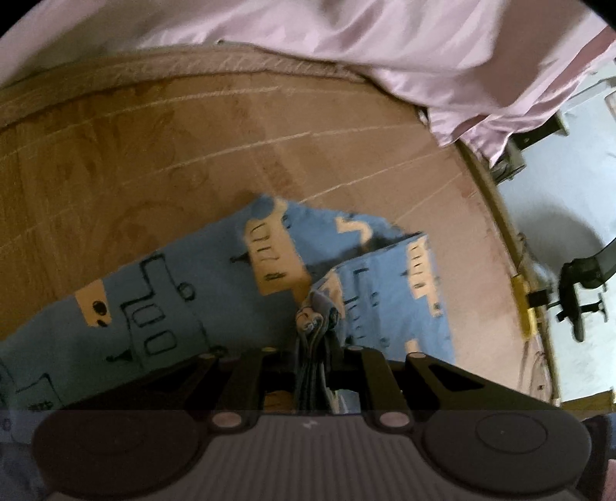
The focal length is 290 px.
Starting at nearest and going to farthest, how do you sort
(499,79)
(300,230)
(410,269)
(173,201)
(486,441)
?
(486,441), (173,201), (300,230), (410,269), (499,79)

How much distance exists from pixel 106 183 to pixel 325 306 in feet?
0.506

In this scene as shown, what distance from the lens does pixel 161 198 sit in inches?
6.38

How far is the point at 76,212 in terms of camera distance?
4.91 inches

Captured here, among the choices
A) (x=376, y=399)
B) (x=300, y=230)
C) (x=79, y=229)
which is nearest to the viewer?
(x=376, y=399)

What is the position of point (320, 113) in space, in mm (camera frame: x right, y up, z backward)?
(10, 174, -289)

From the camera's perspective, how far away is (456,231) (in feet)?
1.375

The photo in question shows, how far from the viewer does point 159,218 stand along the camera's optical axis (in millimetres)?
158

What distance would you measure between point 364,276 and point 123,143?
0.685ft

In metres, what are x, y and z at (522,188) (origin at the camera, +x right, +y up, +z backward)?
(1.549, 0.583, -1.612)

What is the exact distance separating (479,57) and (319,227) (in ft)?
1.365

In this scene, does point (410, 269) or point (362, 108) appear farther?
point (362, 108)

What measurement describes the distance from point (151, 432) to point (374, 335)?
0.192 meters

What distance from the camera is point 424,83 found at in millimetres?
389

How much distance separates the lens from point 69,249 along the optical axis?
0.118 meters

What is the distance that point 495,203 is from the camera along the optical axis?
0.597 meters

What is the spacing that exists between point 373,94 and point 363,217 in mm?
276

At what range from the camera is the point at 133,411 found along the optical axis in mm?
56

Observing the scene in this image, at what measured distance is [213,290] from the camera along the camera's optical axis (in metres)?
0.153

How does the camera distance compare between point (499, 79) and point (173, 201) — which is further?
point (499, 79)

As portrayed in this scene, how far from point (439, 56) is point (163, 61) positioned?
0.374 metres

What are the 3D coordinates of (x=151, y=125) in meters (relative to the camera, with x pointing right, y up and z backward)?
(-0.117, 0.105, -0.167)

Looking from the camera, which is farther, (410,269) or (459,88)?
(459,88)
